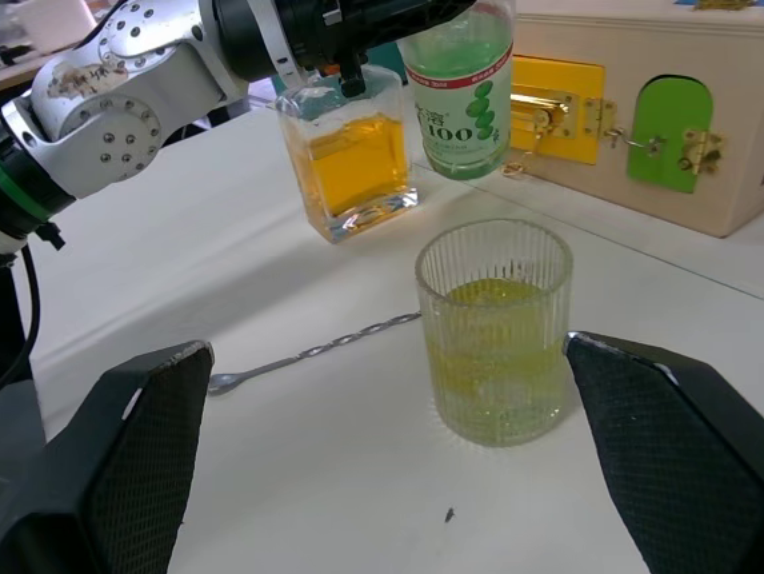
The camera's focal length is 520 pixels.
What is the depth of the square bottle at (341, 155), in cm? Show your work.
True size: about 9.5 cm
Edge pixels: (294, 170), (404, 136)
Apparent size = sqrt((404 - 294)^2 + (170 - 136)^2) = 115 px
Distance from the camera = focal length * true size / apparent size = 520 * 9.5 / 115 = 43.0 cm
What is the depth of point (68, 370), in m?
0.384
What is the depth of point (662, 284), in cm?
32.3
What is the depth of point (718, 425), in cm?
6.4
